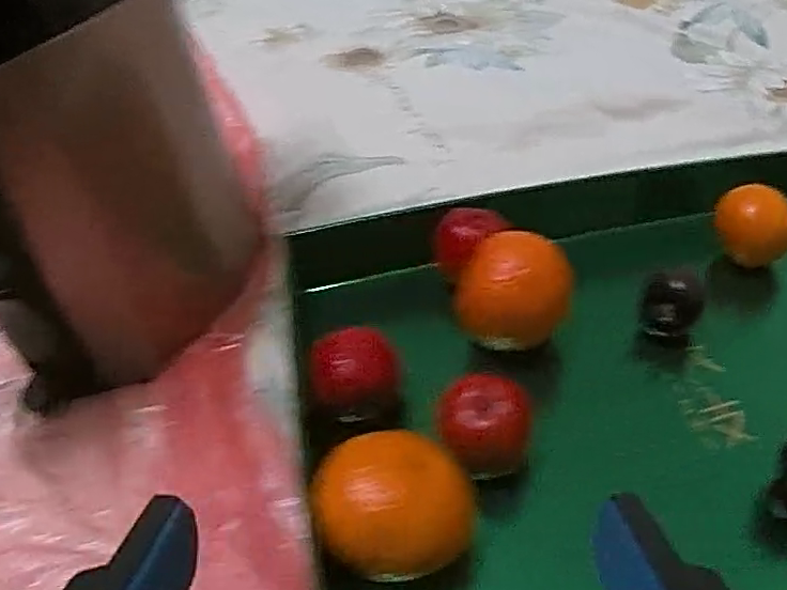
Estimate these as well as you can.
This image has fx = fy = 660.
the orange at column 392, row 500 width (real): 0.04 m
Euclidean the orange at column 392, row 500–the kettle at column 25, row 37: 0.19 m
